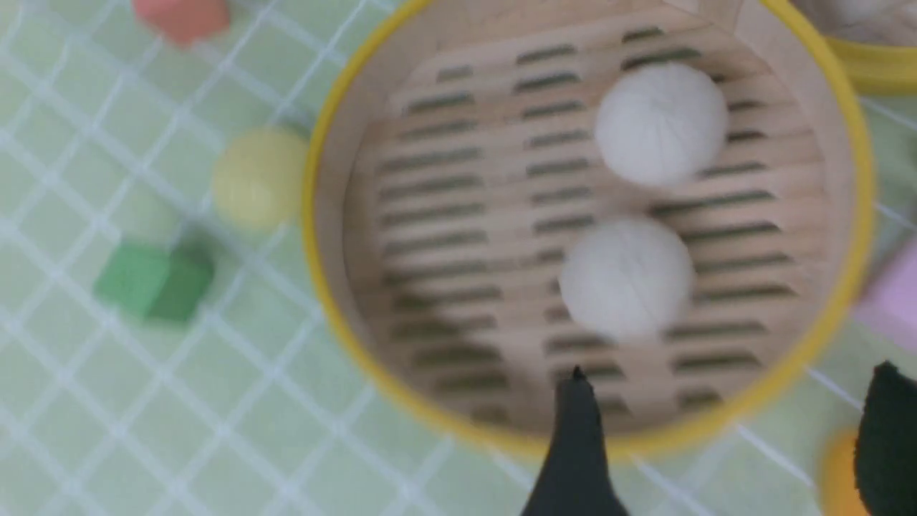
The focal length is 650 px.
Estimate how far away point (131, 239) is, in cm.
38.5
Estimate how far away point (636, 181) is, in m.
0.278
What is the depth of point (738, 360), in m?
0.260
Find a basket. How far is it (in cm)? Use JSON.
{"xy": [329, 171], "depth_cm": 29.7}
